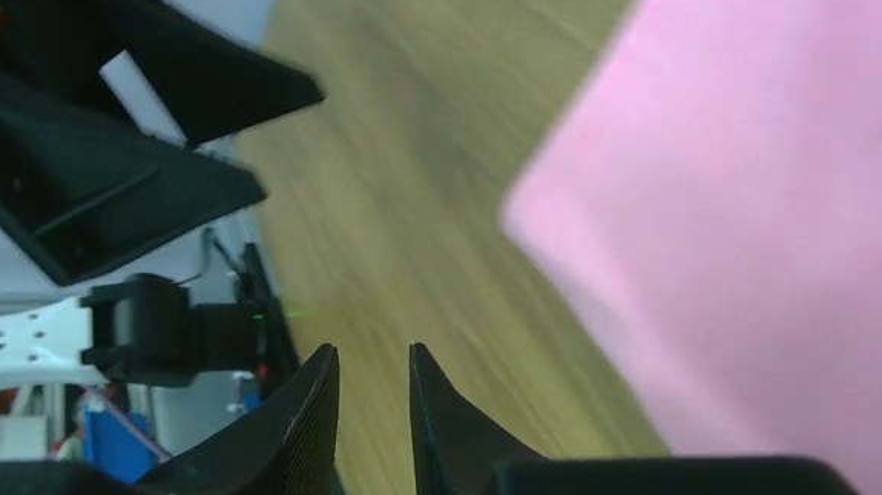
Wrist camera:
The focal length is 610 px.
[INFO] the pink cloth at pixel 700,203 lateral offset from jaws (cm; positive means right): +10
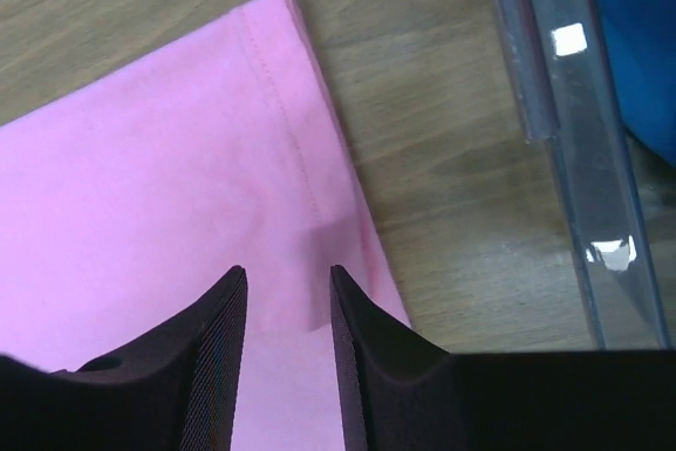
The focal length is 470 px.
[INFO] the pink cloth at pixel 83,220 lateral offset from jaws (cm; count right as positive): -10
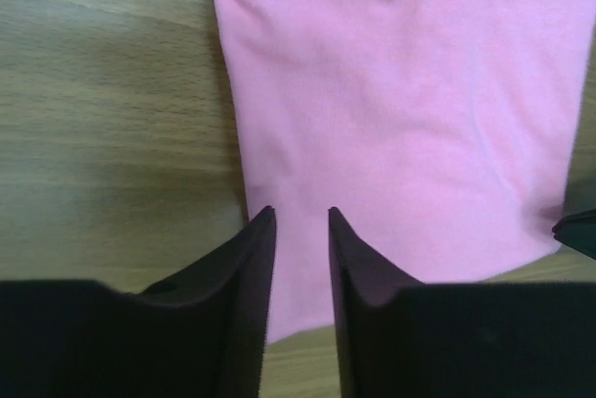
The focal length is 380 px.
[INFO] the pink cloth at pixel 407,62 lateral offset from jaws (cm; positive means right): +5
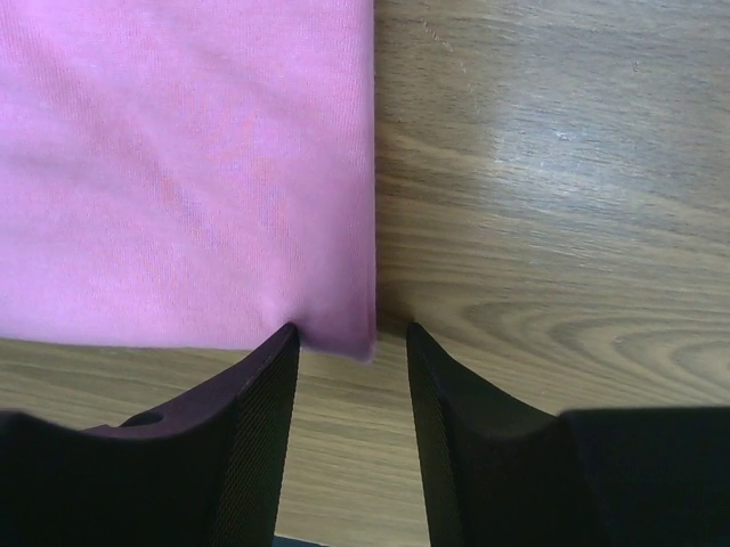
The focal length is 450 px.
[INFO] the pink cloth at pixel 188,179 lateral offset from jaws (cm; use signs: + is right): -4
